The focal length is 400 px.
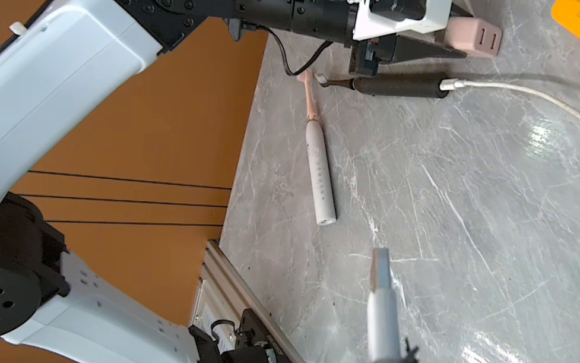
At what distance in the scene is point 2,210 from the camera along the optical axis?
1.258 feet

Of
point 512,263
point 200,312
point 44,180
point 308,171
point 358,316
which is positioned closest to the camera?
point 512,263

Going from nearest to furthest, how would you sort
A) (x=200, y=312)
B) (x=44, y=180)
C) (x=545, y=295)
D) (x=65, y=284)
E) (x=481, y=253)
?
1. (x=545, y=295)
2. (x=481, y=253)
3. (x=65, y=284)
4. (x=44, y=180)
5. (x=200, y=312)

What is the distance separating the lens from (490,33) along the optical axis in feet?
1.04

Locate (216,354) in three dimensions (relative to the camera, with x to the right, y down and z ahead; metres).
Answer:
(-0.085, 0.209, 0.573)

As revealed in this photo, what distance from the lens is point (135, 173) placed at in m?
0.77

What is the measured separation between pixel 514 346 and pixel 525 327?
1.8 centimetres

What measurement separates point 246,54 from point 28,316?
52.9 cm

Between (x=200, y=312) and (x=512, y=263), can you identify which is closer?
(x=512, y=263)

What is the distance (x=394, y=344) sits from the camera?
90 mm

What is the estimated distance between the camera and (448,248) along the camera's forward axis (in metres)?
0.36

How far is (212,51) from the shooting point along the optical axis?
75.2 centimetres

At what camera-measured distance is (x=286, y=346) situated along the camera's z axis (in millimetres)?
581

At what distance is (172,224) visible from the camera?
82.8 centimetres

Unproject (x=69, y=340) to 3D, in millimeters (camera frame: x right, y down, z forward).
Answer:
(-188, 131, 427)

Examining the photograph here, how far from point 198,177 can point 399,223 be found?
49.1cm

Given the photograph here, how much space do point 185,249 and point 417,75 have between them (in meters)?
0.60

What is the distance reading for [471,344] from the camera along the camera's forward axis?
1.081 ft

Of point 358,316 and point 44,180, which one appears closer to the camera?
point 358,316

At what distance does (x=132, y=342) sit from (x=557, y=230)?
420 millimetres

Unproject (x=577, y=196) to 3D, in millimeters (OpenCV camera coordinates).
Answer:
(215, 11, 259)

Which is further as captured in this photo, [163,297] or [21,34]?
[163,297]

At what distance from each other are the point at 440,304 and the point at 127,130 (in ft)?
1.91
